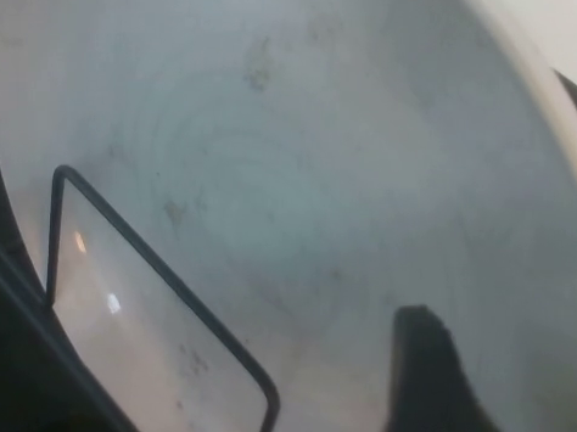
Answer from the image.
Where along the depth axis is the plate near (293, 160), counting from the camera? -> Approx. 0.156 metres
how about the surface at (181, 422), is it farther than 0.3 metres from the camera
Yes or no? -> No
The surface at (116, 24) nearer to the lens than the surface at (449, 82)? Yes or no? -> No
